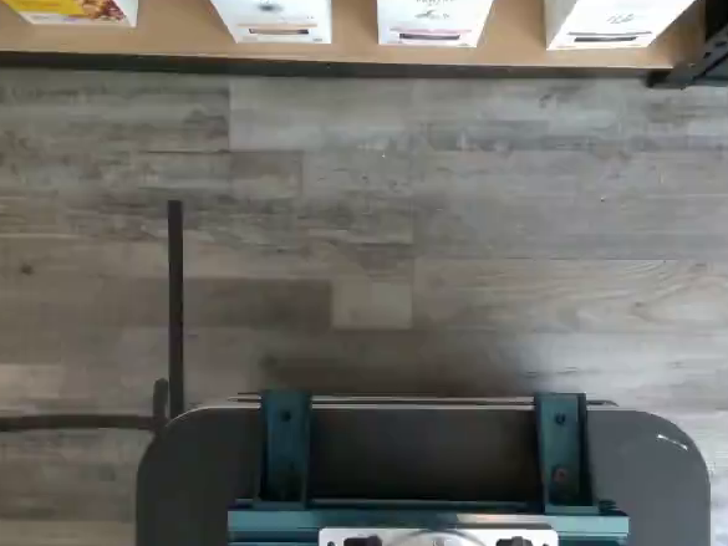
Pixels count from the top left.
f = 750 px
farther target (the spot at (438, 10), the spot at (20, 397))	the spot at (20, 397)
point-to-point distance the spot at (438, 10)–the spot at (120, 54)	41 centimetres
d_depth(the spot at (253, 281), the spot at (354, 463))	34 centimetres
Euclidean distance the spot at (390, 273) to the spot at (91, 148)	43 centimetres
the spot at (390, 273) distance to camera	99 centimetres
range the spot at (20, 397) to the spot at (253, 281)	34 centimetres
